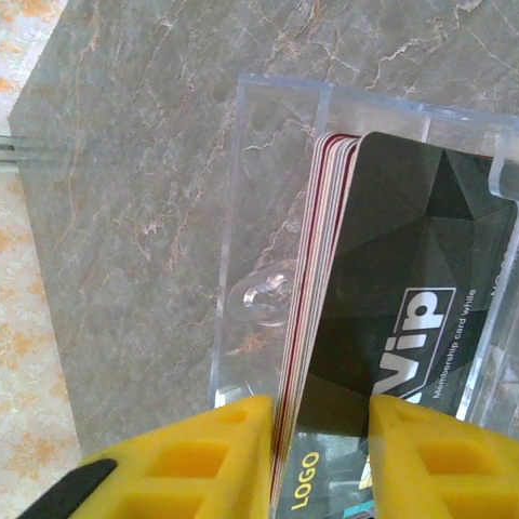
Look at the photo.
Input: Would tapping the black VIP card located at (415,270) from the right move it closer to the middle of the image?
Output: yes
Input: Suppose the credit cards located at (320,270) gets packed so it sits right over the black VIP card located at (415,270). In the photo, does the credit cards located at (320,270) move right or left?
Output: right
